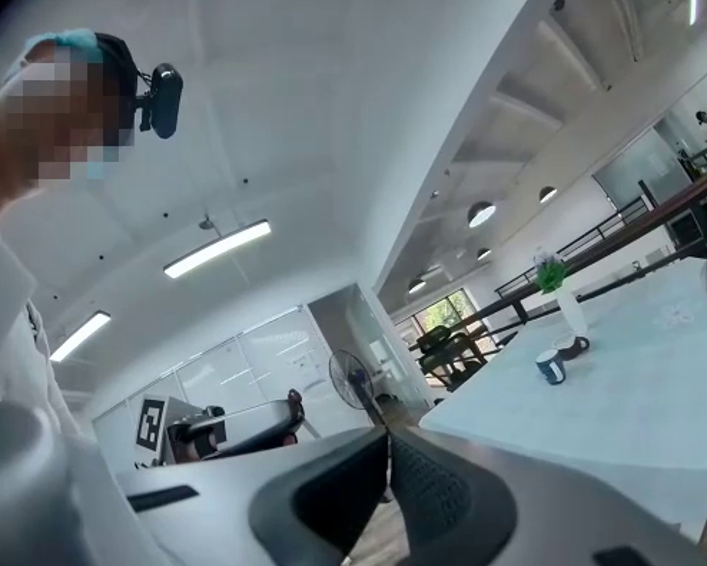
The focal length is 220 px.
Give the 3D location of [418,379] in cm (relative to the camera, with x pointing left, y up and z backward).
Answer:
(-98.2, -146.8, -299.1)

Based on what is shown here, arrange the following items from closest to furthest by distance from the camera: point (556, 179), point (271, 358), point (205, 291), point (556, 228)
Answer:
point (271, 358)
point (205, 291)
point (556, 179)
point (556, 228)

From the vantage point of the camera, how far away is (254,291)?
337.2 cm

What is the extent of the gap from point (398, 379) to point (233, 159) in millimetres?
4071

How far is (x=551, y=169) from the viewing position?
12.394 ft

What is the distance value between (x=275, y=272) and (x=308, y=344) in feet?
4.28

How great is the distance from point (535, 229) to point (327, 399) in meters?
6.67

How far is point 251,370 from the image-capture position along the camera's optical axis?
2.84 meters

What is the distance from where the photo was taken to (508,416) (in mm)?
455

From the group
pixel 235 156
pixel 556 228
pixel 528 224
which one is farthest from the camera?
pixel 528 224

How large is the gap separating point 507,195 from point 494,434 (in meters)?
6.75

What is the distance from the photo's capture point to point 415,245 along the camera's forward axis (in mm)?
5548

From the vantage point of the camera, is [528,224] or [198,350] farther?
[528,224]

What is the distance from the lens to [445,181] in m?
4.19

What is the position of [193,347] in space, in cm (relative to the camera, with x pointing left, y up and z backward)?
(247.8, -88.8, -292.3)

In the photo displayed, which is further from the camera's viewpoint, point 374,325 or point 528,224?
point 528,224

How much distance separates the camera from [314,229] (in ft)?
12.77

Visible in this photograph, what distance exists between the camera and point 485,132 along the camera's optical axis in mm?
3353

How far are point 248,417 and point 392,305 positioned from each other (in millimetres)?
5606

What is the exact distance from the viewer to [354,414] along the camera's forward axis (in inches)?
105.18

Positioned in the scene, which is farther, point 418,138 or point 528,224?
point 528,224

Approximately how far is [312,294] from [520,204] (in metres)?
5.87

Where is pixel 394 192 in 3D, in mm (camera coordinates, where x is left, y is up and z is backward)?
(-403, 952, -2197)
